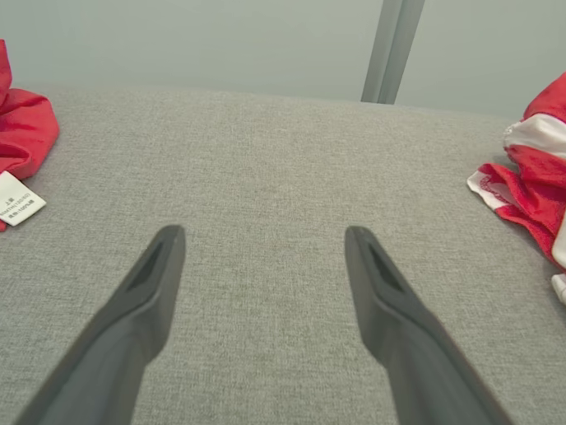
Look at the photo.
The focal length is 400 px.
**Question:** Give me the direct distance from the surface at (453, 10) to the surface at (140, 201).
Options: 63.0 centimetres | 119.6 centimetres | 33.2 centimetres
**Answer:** 63.0 centimetres

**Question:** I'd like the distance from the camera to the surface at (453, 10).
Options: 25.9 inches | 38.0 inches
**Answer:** 25.9 inches

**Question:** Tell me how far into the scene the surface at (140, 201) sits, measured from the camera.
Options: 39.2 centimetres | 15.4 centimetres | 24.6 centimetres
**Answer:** 24.6 centimetres

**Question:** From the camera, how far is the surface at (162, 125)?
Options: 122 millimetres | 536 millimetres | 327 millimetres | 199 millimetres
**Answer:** 327 millimetres

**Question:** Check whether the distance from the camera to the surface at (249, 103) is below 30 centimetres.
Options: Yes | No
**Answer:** No

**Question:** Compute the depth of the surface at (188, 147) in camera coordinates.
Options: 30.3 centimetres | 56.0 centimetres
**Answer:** 30.3 centimetres

